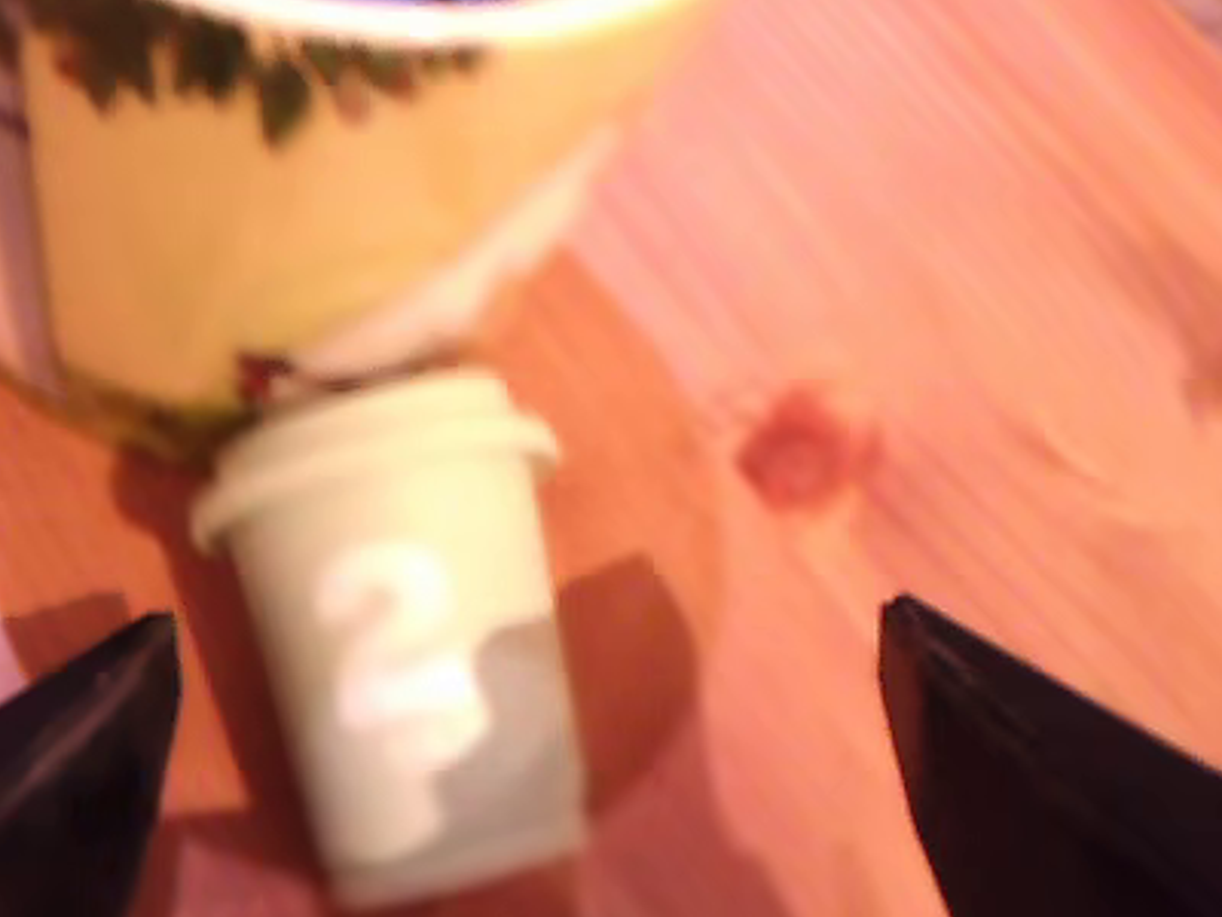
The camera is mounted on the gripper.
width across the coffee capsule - 27 millimeters
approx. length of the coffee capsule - 44 millimeters
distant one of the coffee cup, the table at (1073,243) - The table
